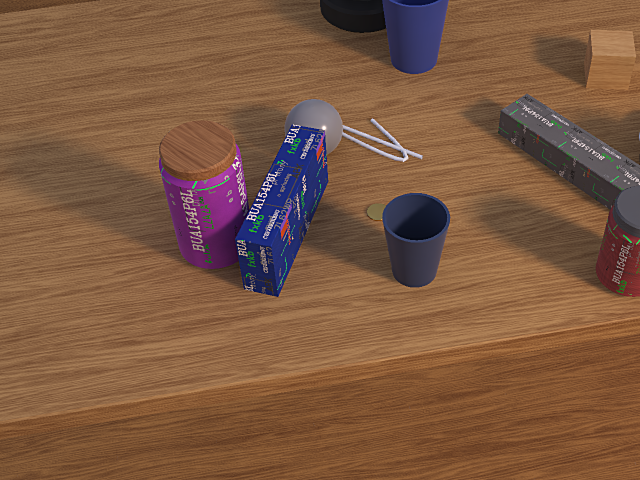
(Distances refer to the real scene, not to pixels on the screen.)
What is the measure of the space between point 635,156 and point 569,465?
69.6cm

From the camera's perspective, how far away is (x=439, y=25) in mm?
1169

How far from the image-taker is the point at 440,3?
3.733ft

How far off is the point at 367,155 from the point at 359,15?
23.5 cm

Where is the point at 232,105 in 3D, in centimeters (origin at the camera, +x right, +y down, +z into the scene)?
(-10.9, -16.8, 119.8)

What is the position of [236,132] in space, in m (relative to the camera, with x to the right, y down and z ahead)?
(-0.101, -0.131, 1.165)

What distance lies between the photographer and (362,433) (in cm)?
166.9

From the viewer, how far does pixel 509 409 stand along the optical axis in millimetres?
1685

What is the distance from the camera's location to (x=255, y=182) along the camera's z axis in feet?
3.629

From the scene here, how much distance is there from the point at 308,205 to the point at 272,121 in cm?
18.1

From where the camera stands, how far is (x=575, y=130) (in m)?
1.081

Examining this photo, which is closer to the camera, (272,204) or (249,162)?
(272,204)

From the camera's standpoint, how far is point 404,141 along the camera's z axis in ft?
3.735

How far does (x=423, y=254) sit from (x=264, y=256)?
0.157m

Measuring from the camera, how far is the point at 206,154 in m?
0.927

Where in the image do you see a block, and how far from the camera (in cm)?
(609, 59), 114.8 cm

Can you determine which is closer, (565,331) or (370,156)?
(565,331)

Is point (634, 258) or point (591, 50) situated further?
point (591, 50)
